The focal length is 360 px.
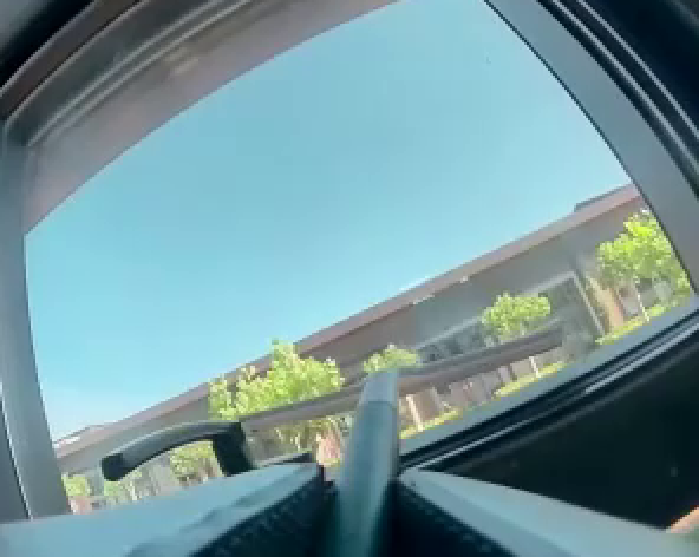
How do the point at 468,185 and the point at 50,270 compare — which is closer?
the point at 468,185

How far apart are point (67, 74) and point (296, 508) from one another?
2.565ft

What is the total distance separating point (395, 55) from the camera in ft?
1.20

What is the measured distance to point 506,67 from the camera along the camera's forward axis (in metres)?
0.33

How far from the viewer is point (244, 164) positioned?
0.40 metres

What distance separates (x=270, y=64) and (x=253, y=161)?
0.433 feet

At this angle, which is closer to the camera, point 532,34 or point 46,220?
point 532,34

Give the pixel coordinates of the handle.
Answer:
(355,503)

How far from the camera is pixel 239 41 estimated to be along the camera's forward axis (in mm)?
430

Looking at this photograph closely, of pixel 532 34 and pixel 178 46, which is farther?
pixel 178 46

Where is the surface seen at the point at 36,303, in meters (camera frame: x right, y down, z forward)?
(-0.488, 0.031, 0.459)

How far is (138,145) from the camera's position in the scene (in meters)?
0.44

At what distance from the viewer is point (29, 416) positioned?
39.2 centimetres

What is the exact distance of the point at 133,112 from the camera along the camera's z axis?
459 mm

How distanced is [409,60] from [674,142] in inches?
10.80

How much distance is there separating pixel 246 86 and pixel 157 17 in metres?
0.28

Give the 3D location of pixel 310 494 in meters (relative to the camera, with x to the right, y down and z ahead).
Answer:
(-0.011, 0.057, 0.086)

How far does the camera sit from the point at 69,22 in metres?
0.41
